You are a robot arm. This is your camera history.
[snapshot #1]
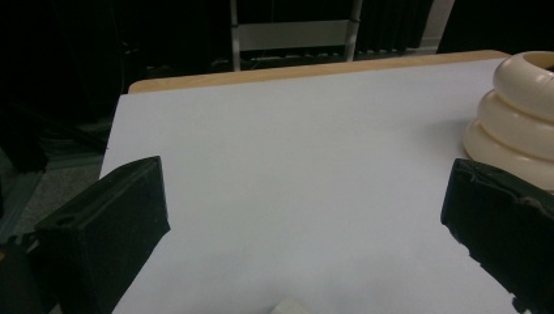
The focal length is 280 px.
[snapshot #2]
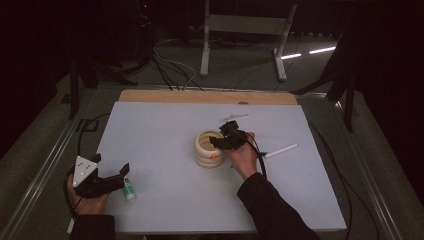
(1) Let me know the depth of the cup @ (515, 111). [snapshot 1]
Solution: Roughly 23.9 cm
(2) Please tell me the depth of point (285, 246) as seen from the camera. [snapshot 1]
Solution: Roughly 20.4 cm
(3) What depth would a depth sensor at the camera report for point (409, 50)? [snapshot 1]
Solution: Roughly 254.2 cm
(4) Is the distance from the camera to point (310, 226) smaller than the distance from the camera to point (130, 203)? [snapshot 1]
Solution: No
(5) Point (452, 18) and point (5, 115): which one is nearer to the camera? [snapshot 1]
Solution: Point (5, 115)
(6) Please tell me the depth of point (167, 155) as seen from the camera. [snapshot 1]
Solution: Roughly 28.2 cm
